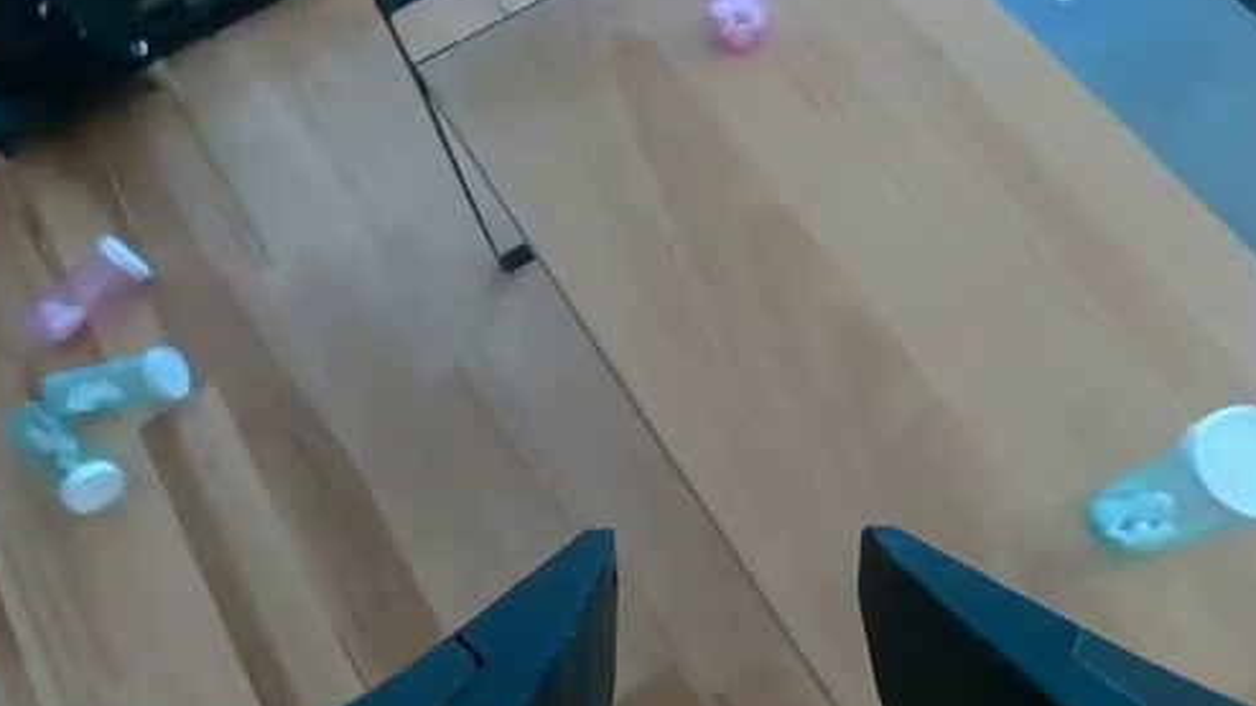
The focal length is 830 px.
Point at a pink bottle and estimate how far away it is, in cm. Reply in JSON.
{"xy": [110, 273], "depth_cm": 44.8}
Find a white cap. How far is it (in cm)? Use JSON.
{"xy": [92, 485], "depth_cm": 39.8}
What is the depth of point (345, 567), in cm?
39.5
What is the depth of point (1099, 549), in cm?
23.6
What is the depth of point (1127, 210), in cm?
27.1
